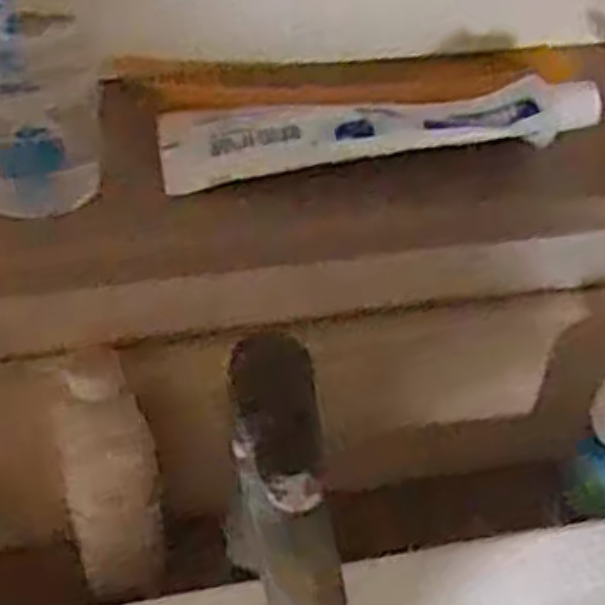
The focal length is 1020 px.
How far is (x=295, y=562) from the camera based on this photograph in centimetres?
49.6

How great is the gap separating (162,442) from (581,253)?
1.058 ft

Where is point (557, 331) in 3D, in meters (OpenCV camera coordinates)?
(0.185, 0.021, 0.736)

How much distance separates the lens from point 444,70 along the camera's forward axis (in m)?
0.508

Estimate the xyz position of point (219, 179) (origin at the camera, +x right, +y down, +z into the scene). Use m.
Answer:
(-0.035, -0.051, 0.428)

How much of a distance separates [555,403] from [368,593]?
202 mm

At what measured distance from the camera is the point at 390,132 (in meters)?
0.431

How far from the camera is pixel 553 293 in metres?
0.719

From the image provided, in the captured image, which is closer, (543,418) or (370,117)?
(370,117)

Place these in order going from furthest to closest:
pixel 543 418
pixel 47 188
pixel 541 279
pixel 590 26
pixel 543 418 > pixel 541 279 > pixel 590 26 > pixel 47 188

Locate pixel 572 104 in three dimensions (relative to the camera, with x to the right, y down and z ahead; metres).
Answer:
(0.117, -0.085, 0.441)

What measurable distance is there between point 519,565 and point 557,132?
0.377m

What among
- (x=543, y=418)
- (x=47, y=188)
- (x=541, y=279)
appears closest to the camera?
(x=47, y=188)

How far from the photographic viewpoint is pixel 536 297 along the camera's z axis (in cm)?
72.1

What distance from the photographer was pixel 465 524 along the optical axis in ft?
2.733

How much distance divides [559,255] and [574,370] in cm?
10.1

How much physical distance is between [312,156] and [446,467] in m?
0.463

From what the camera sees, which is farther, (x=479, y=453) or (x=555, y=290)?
(x=479, y=453)

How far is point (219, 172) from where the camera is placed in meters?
0.428

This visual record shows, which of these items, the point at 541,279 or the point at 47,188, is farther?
the point at 541,279

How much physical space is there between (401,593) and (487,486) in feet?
0.448

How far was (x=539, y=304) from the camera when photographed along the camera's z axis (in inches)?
28.46

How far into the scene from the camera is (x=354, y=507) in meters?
0.856
